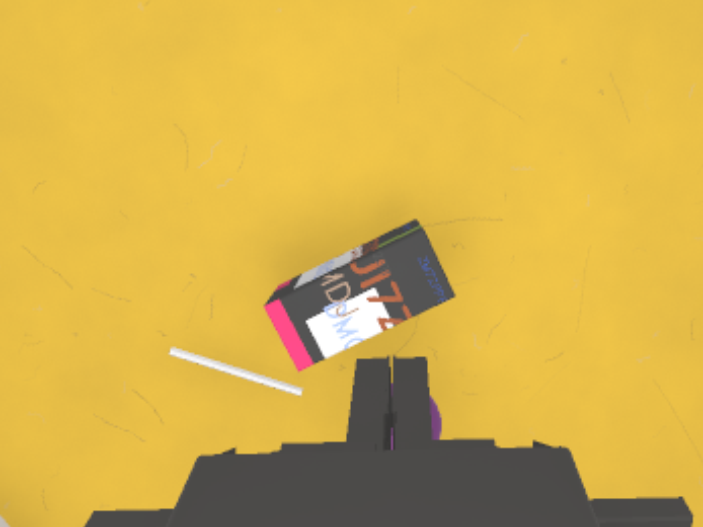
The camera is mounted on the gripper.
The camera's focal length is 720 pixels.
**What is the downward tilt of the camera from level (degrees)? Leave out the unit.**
82

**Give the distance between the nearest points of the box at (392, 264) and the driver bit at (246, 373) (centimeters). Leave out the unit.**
2.5

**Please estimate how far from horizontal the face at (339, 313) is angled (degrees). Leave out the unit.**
0

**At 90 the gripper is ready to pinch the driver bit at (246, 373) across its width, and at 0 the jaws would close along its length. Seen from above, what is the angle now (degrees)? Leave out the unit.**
21

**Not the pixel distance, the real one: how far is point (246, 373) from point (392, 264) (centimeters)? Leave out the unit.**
11.1

